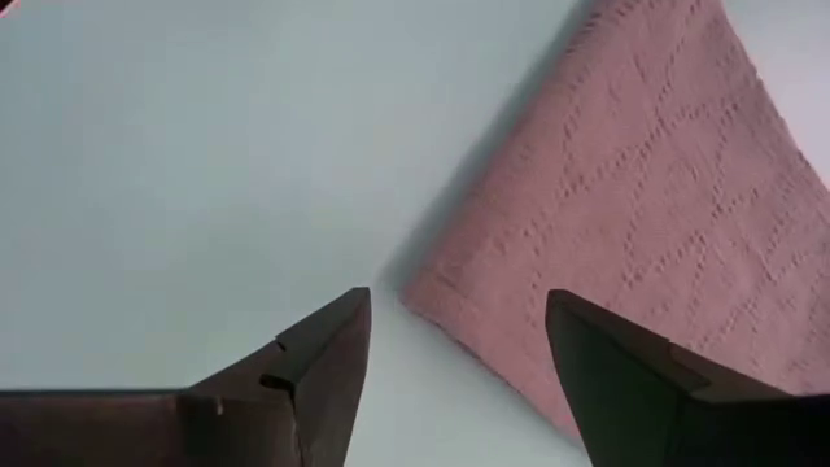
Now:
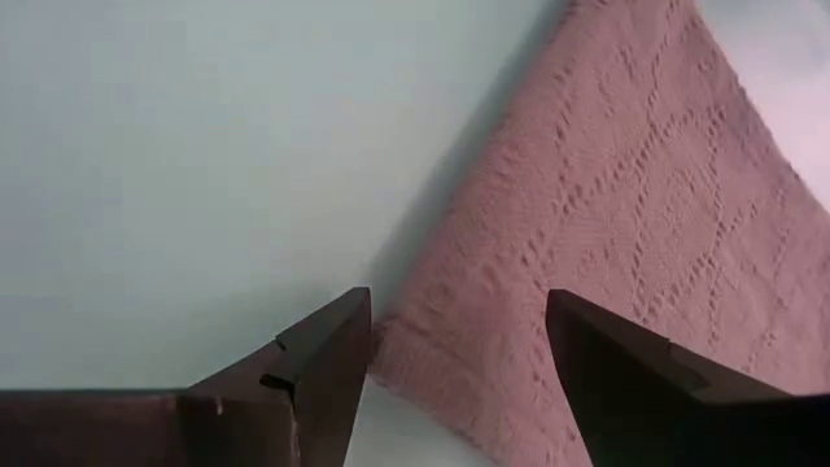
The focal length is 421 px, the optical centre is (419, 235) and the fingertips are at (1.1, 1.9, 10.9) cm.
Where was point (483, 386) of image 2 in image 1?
[488, 320]
